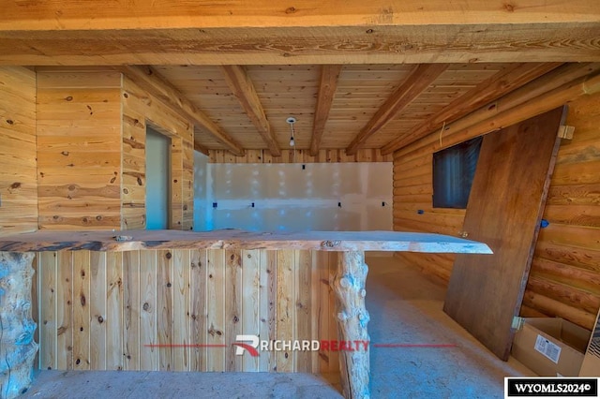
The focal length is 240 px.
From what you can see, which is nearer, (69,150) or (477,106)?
(69,150)

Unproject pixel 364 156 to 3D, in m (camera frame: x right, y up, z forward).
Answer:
(1.42, 0.94, 5.42)

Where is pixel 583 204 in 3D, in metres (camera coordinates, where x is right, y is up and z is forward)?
(2.02, -0.04, 1.74)

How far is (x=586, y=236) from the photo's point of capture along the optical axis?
1710mm

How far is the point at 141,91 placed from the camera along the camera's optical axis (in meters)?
2.07

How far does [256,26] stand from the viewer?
1118 mm

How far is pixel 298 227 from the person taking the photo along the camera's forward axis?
536cm

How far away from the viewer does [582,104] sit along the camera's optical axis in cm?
180

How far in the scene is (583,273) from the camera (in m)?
1.71

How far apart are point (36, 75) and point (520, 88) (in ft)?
13.0

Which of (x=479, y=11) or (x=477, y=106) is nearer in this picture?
(x=479, y=11)

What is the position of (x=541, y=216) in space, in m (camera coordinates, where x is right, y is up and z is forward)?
(1.93, -0.14, 1.95)

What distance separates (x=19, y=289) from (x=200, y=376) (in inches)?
51.4

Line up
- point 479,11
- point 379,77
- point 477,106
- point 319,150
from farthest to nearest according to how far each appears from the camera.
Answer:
point 319,150
point 477,106
point 379,77
point 479,11

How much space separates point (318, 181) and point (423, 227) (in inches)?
89.4

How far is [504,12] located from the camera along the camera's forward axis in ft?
3.55

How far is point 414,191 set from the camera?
14.7ft

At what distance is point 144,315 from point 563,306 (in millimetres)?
3112

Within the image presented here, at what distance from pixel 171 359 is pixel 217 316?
480 millimetres

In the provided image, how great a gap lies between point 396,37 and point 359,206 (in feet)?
14.4

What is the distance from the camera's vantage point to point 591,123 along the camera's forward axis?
5.67 feet

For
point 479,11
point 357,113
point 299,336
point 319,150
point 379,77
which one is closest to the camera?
point 479,11

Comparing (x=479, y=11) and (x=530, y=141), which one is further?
(x=530, y=141)
